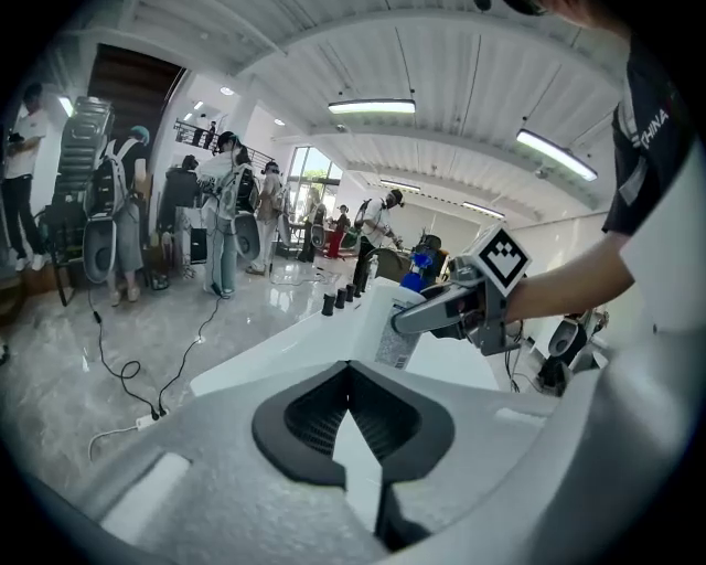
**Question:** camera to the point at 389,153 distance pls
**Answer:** 331.2 centimetres

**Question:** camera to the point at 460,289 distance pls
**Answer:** 17.1 centimetres

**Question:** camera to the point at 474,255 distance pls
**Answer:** 15.4 centimetres

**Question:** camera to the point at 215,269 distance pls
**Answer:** 139.6 centimetres

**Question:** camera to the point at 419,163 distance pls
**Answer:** 332.4 centimetres

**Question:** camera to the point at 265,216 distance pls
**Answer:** 200.9 centimetres

